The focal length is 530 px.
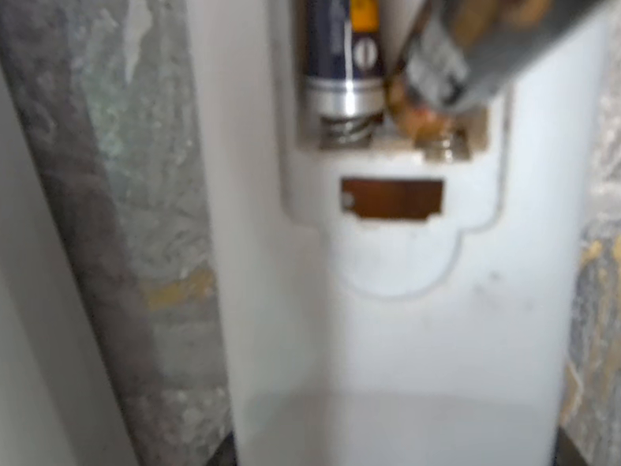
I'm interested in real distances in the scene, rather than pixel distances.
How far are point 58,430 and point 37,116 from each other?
0.045 meters

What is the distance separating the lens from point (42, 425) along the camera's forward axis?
3.63 inches

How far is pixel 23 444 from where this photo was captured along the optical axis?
0.092m

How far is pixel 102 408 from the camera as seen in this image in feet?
0.335

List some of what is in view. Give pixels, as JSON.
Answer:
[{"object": "slim white remote control", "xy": [387, 324]}]

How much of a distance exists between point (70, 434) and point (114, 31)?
5.9 centimetres

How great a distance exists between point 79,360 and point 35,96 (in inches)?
1.57

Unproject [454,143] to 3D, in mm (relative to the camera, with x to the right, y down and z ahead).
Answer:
(17, -10, 58)

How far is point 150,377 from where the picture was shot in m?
0.105

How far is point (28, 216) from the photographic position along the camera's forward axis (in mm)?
87

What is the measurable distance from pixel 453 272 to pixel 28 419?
0.068 metres

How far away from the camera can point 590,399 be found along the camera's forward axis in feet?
0.296

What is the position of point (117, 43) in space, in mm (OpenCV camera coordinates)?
(-27, -26, 80)

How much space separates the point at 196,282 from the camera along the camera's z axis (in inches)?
3.73

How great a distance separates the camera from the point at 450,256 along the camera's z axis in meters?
0.063
